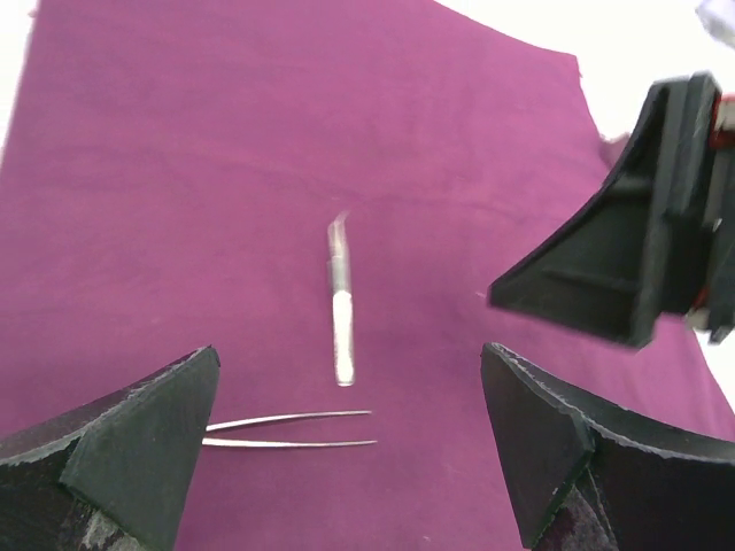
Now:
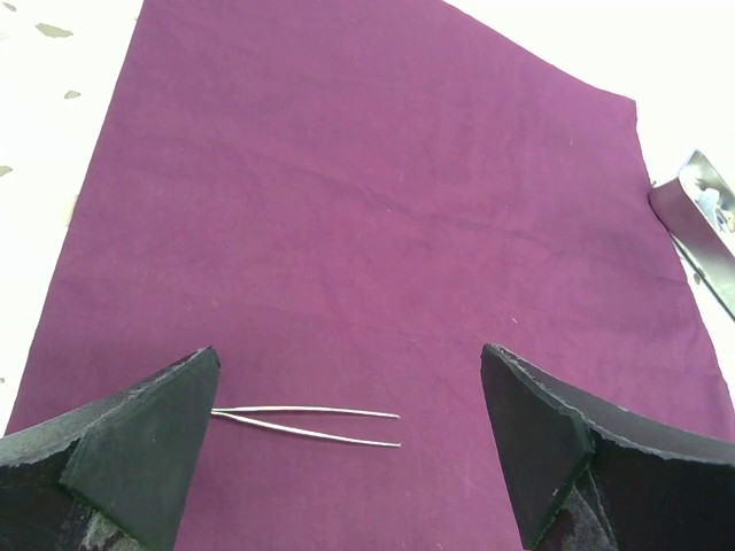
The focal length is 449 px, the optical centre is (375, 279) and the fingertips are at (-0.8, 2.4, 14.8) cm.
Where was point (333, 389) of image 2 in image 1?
[297, 394]
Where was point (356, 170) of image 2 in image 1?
[298, 159]
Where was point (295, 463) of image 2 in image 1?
[263, 477]
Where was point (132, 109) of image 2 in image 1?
[38, 120]
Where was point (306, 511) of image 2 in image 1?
[280, 526]
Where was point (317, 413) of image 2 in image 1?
[282, 422]
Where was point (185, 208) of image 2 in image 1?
[111, 222]
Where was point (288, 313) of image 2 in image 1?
[239, 321]
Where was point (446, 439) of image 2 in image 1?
[423, 428]
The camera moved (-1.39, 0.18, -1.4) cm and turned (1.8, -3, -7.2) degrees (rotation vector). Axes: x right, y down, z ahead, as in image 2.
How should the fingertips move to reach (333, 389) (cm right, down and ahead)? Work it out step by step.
In image 1: (297, 394)
Lens distortion: small
Without the rotation = (297, 394) rotated by (-1.8, 3, 7.2) degrees = (306, 399)
Parallax in x = 306 − 333 = -27 px
Pixels from centre = 306 − 375 = -69 px
Depth = (focal length × move right − pixels from centre × move ahead) ÷ parallax = (449 × (-1.39) − (-69) × (-1.4)) ÷ (-27) = (-624.11 − 96.6) ÷ (-27) = -720.71 ÷ (-27) = 26.7 cm
Right of the camera = (x − centre x) × depth ÷ focal length = (333 − 375) × 26.7 ÷ 449 = -2.5 cm
Down from the camera = (y − centre y) × depth ÷ focal length = (389 − 279) × 26.7 ÷ 449 = 6.5 cm
From the fingertips = (right, down, depth) − fingertips = (-2.5, 6.5, 26.7) − (-0.8, 2.4, 14.8) = (-1.7, 4.1, 11.9) cm
Would the fingertips close on that exact spot? no
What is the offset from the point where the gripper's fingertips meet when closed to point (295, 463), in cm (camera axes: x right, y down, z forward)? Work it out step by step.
In image 1: (263, 477)
Lens distortion: small
Without the rotation = (263, 477) rotated by (-1.8, 3, 7.2) degrees = (262, 477)
Parallax in x = 262 − 295 = -33 px
Pixels from centre = 262 − 375 = -113 px
Depth = (focal length × move right − pixels from centre × move ahead) ÷ parallax = (449 × (-1.39) − (-113) × (-1.4)) ÷ (-33) = (-624.11 − 158.2) ÷ (-33) = -782.31 ÷ (-33) = 23.7 cm
Right of the camera = (x − centre x) × depth ÷ focal length = (295 − 375) × 23.7 ÷ 449 = -4.2 cm
Down from the camera = (y − centre y) × depth ÷ focal length = (463 − 279) × 23.7 ÷ 449 = 9.7 cm
From the fingertips = (right, down, depth) − fingertips = (-4.2, 9.7, 23.7) − (-0.8, 2.4, 14.8) = (-3.4, 7.3, 8.9) cm
Would the fingertips close on that exact spot? no
